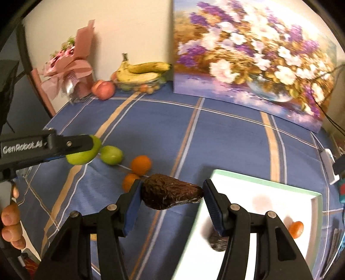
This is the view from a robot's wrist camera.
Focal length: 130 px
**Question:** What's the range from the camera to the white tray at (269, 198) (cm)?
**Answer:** Approx. 18.4 centimetres

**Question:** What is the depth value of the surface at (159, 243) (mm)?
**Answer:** Approx. 164 millimetres

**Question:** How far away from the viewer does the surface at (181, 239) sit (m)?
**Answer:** Approx. 0.166 metres

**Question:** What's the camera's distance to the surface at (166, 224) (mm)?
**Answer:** Approx. 183 millimetres

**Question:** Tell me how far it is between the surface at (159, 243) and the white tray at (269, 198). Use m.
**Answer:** Approx. 0.209 metres

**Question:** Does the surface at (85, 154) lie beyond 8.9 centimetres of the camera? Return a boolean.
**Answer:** True

